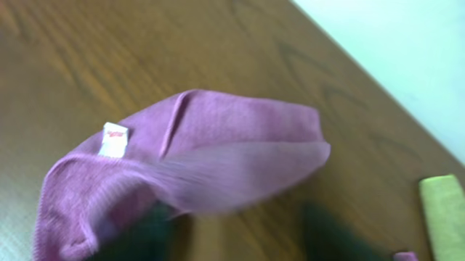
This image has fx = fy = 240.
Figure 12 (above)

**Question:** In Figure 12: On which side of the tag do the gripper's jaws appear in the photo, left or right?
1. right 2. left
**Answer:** 1

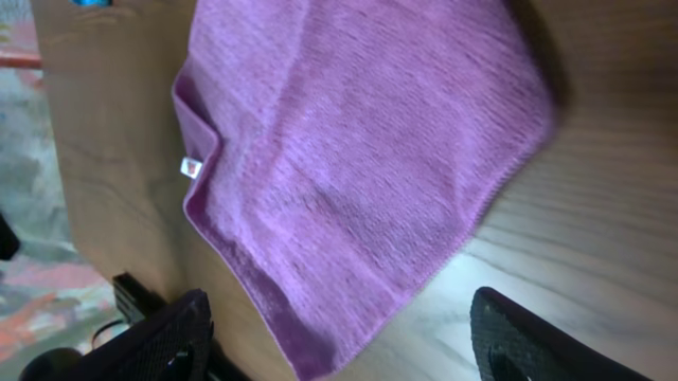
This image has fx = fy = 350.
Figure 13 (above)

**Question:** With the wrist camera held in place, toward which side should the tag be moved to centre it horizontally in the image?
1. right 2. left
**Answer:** 1

